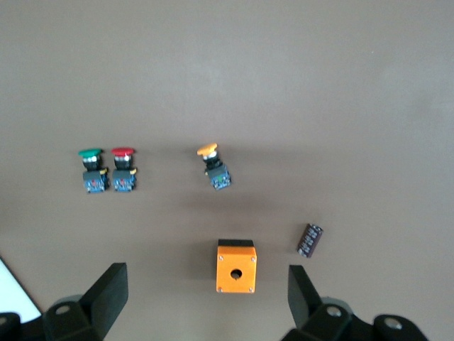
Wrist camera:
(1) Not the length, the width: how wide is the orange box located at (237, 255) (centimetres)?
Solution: approximately 7.1 centimetres
